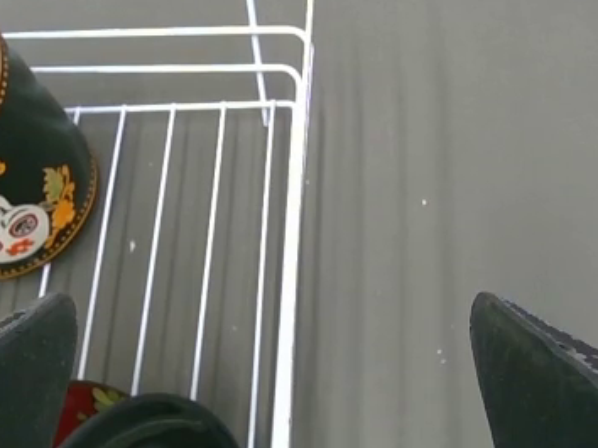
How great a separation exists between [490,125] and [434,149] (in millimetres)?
36

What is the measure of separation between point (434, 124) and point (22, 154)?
0.23 meters

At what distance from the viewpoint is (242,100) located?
40.8 cm

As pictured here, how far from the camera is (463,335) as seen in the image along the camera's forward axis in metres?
0.35

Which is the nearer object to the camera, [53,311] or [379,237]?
[53,311]

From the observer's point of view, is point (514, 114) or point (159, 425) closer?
point (159, 425)

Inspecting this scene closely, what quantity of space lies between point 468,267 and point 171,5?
25.7 cm

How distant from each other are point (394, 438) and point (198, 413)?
0.346 ft

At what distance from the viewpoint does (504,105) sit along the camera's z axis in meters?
0.39

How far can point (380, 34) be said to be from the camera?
0.42m

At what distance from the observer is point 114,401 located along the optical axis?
28.2cm

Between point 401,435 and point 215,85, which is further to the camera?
point 215,85

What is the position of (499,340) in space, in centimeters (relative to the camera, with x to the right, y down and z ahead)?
(3.9, 2.3, 13.1)

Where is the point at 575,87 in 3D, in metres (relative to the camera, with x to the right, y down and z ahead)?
(0.164, -0.081, 0.392)

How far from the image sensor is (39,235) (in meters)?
0.34

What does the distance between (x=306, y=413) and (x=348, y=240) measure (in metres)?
0.10

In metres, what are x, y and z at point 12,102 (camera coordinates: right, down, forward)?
(-0.124, -0.053, 0.282)

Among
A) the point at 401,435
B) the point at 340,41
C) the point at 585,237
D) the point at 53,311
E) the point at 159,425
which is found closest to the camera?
the point at 53,311

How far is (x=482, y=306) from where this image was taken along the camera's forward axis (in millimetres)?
144

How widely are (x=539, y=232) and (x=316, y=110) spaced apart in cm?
14.6

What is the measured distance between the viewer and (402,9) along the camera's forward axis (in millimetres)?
422

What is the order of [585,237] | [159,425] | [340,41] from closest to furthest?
[159,425]
[585,237]
[340,41]

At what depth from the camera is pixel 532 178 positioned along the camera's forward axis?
1.228ft
